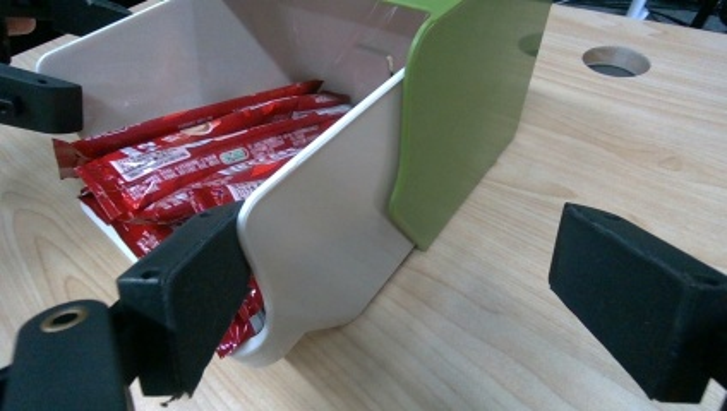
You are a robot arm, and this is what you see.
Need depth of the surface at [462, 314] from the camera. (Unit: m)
Roughly 0.182 metres from the viewpoint.
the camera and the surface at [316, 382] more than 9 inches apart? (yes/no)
No
